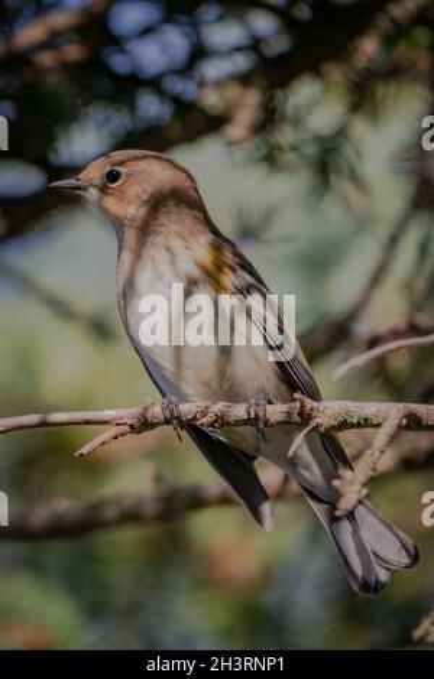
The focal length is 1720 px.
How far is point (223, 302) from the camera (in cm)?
41.2
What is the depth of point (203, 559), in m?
0.433
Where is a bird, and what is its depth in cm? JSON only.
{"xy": [229, 370], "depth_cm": 41.6}
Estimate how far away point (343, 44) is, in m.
0.427
